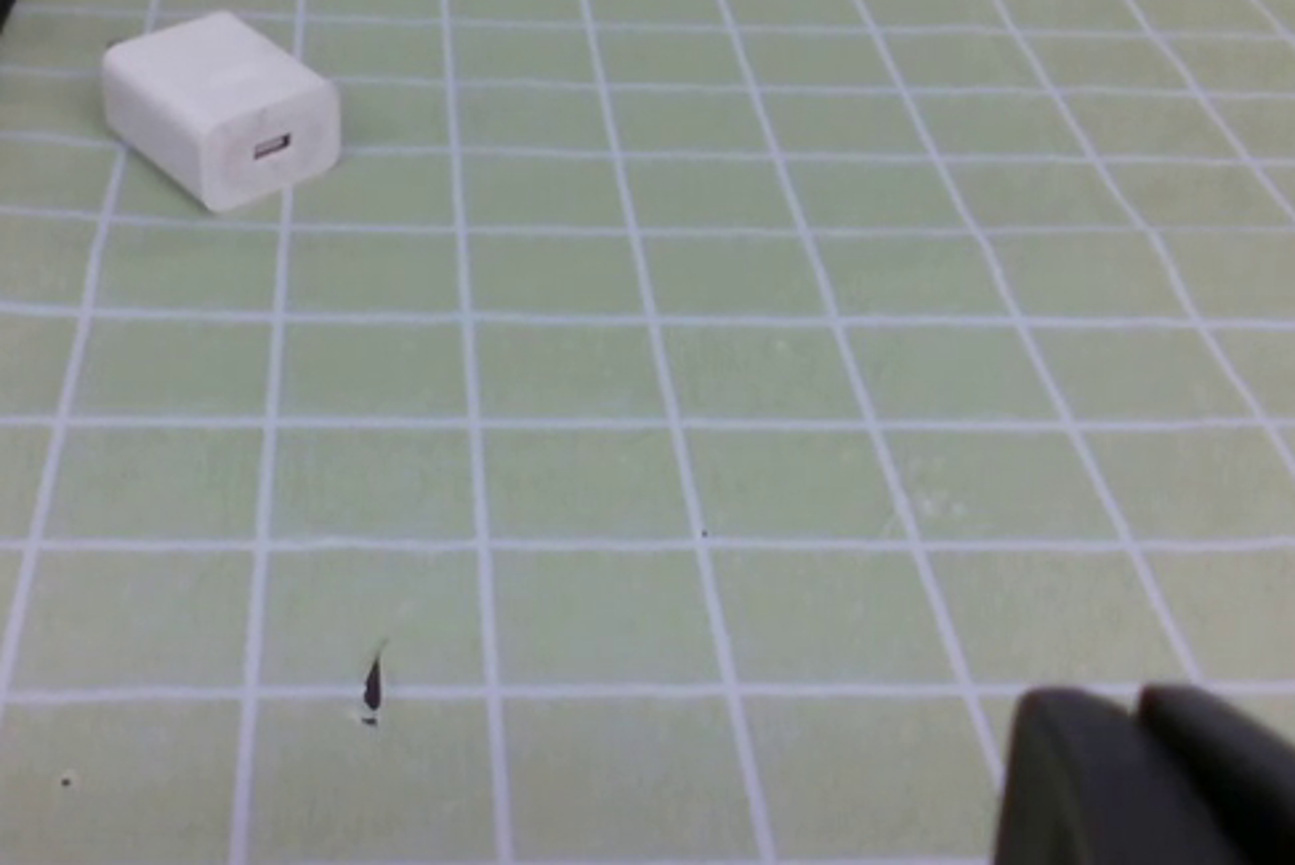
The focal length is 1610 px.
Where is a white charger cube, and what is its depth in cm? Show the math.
Position in the image: (208, 97)
Edge pixels: (135, 38), (309, 177)
Size in pixels = sqrt((309 - 135)^2 + (177 - 38)^2) = 223 px
True size: about 6.2 cm
Distance = focal length * true size / size in pixels = 1610 * 6.2 / 223 = 44.8 cm
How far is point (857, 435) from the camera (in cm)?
39.9
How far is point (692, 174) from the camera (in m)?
0.480
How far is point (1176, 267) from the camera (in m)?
0.463
